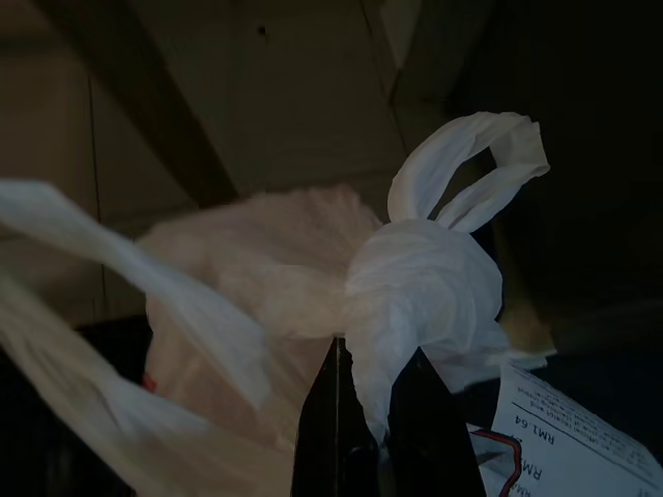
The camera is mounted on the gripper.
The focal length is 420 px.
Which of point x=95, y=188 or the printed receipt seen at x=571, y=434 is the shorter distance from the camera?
the printed receipt seen at x=571, y=434
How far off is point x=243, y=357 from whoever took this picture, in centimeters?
around 10.9 cm
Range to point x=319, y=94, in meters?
around 0.869 m
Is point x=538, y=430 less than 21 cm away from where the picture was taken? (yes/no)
yes
